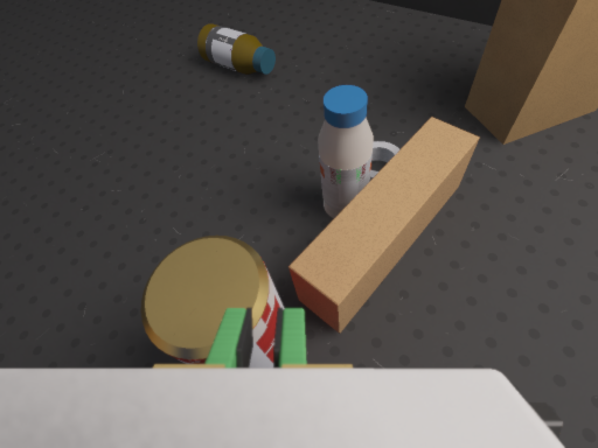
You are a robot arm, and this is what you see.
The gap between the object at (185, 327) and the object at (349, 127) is 4 inches.
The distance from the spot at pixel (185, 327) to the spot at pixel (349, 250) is 5 inches.
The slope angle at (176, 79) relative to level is 0°.
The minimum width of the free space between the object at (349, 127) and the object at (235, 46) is 8 inches.
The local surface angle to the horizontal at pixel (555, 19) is 90°.
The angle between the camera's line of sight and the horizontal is 57°.
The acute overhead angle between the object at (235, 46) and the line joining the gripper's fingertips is 35°.
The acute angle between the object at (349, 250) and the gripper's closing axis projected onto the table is 48°.
